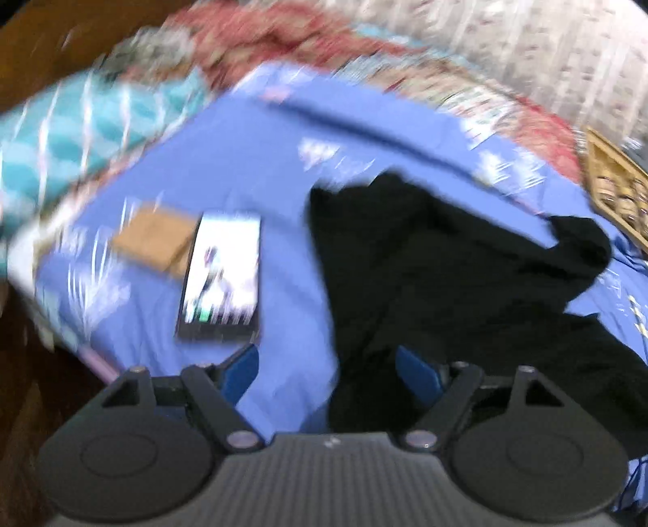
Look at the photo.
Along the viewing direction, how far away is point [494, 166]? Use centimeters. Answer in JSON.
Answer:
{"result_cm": 53.1}
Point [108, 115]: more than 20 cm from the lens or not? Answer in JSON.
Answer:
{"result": true}
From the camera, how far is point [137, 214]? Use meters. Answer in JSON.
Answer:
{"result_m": 0.315}
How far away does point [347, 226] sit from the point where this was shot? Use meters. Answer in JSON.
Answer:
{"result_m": 0.335}
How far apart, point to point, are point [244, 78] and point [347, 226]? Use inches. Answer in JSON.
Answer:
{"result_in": 20.7}
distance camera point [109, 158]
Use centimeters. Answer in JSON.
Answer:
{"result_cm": 38.8}
